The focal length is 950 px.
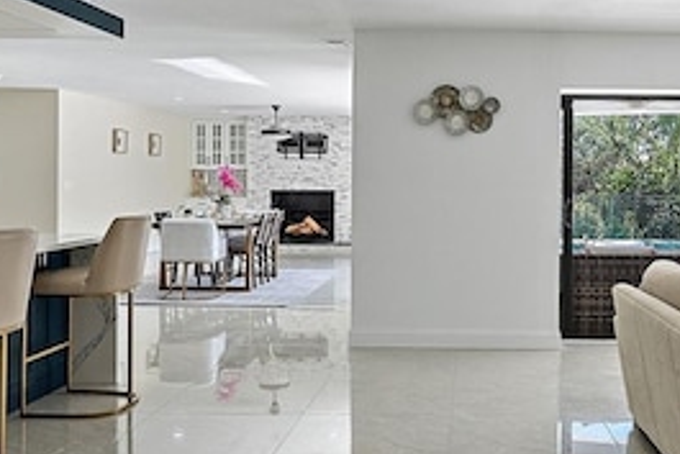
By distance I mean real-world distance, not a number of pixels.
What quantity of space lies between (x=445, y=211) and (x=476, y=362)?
113 cm

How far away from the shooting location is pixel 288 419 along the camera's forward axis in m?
4.79

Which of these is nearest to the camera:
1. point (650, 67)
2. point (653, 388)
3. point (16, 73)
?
point (653, 388)

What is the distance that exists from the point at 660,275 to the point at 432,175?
9.29 feet

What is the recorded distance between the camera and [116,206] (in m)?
14.0

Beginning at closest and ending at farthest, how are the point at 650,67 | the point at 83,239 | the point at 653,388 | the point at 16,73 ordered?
1. the point at 653,388
2. the point at 83,239
3. the point at 650,67
4. the point at 16,73

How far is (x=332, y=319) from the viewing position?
8.02 meters

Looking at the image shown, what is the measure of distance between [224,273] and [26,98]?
372 cm

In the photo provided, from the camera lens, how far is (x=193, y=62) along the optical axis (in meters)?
9.09

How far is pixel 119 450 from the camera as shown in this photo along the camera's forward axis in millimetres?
4360

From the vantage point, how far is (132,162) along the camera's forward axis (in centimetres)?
1453

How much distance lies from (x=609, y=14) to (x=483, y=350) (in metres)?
2.44

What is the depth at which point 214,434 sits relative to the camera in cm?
455

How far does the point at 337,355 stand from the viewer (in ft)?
21.2

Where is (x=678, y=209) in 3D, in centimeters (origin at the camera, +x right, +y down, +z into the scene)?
(267, -14, 718)

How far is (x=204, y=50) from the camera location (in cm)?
792

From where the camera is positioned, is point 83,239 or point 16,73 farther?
point 16,73

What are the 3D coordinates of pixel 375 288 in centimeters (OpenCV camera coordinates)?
(27, 43, 671)

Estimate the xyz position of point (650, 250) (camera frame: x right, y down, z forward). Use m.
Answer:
(2.37, 0.18, 6.97)

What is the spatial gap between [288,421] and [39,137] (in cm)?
865

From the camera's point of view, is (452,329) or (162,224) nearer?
(452,329)

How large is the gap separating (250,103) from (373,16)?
7.59 metres

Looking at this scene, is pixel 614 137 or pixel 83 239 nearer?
pixel 83 239
